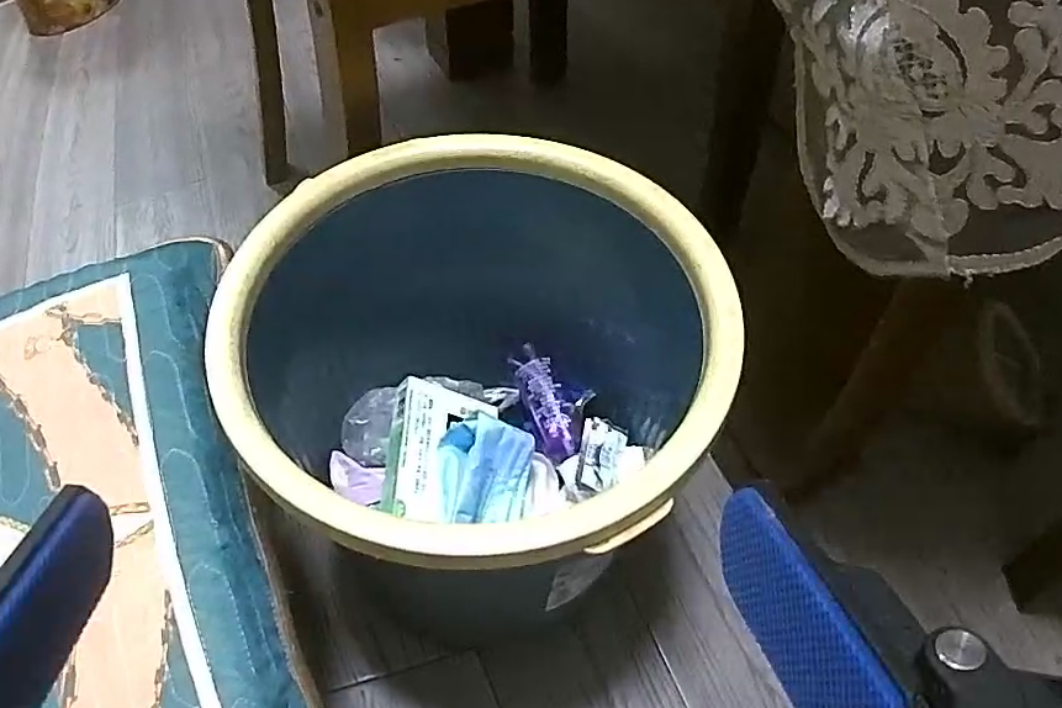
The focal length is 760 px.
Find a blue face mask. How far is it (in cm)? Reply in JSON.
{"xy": [484, 456], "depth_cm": 44.8}
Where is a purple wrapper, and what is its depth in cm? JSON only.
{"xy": [538, 390], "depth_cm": 50.5}
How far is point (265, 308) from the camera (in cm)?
40.0
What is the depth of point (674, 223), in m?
0.39
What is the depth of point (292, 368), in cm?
44.1
